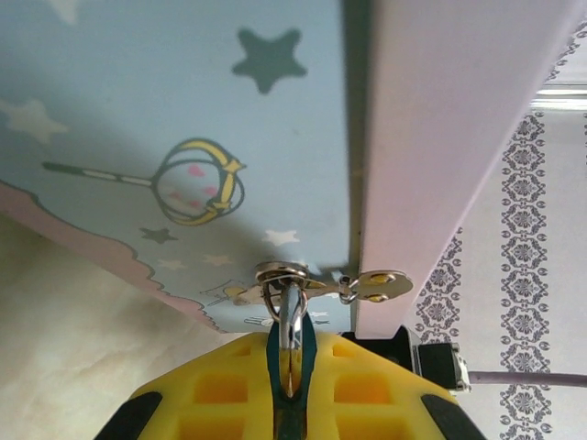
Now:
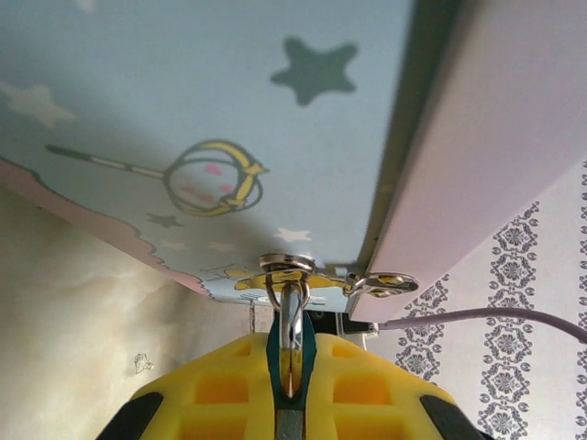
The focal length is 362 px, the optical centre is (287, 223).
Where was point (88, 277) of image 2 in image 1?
[101, 356]
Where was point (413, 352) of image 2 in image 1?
hidden
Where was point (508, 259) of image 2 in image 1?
[518, 276]
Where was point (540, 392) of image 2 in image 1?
[563, 412]
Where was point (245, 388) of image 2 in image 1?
on the gripper
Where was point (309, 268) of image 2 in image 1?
moved
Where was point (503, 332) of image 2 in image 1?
[518, 350]
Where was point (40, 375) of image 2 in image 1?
out of view
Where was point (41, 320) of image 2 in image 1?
[63, 401]
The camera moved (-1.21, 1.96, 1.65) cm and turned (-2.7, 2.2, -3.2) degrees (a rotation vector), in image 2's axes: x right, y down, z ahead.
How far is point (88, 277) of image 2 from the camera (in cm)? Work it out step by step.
In image 1: (101, 356)
Lens distortion: small
Without the rotation = (101, 356) rotated by (2.7, -2.2, 3.2) degrees = (79, 329)
Disparity in y = 329 - 277 = 52 px
Pixels from centre = 329 - 223 = 106 px
Depth = (focal length × move down - pixels from centre × move ahead) / disparity = (362 × 1.96 - 106 × 1.65) / 52 = (709.52 - 174.9) / 52 = 534.62 / 52 = 10.3 cm
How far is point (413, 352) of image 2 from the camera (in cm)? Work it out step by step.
In image 1: hidden, so can't triangulate
Depth by eye ≈ 59.5 cm
